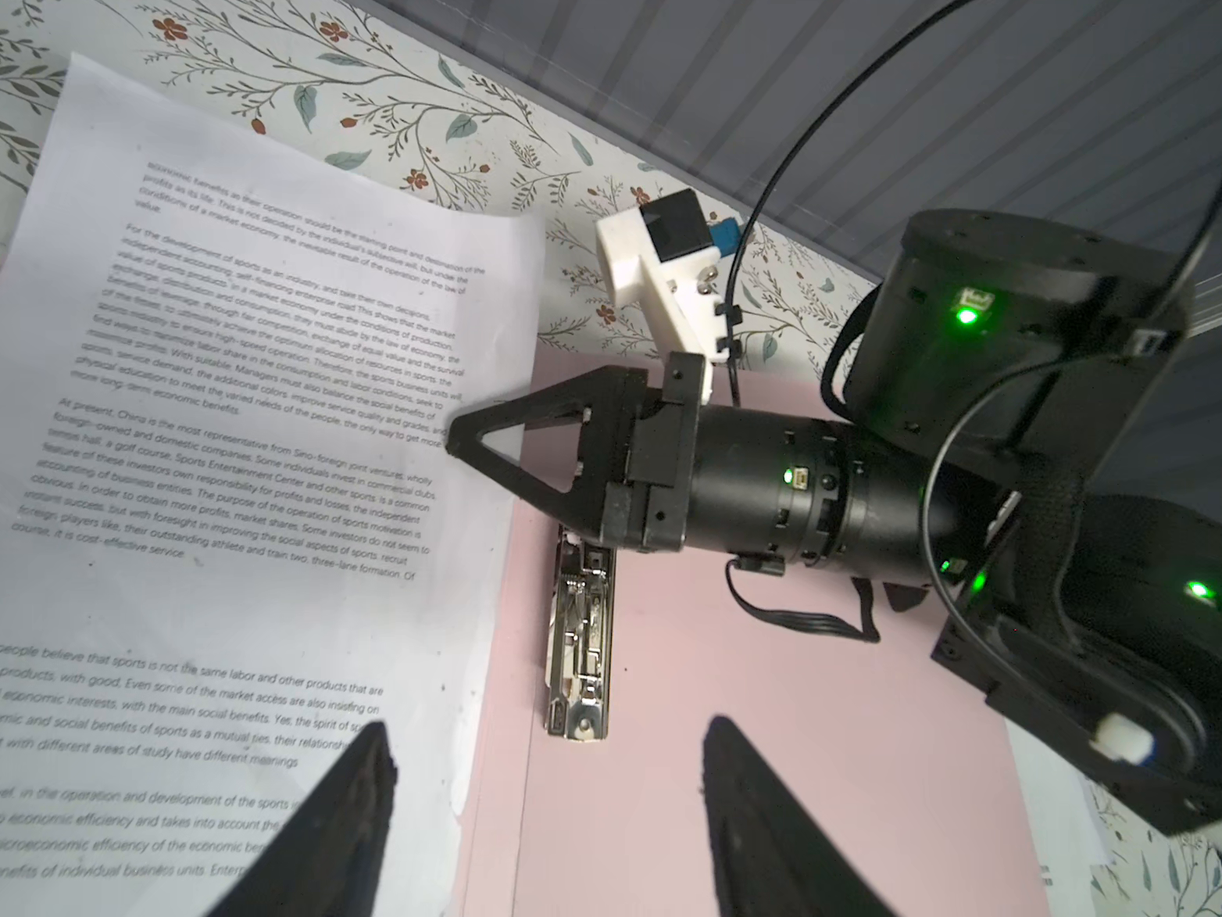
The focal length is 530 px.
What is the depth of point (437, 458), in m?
0.270
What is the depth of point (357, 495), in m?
0.246
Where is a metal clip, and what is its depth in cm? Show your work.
Pixel: (579, 641)
Opposite edges: (548, 632), (611, 635)
Span in pixels = sqrt((611 - 548)^2 + (635 - 632)^2) = 63 px
Actual span ≈ 3.3 cm
Distance = focal length * actual span / span in pixels = 530 * 3.3 / 63 = 27.8 cm
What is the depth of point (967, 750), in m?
0.371
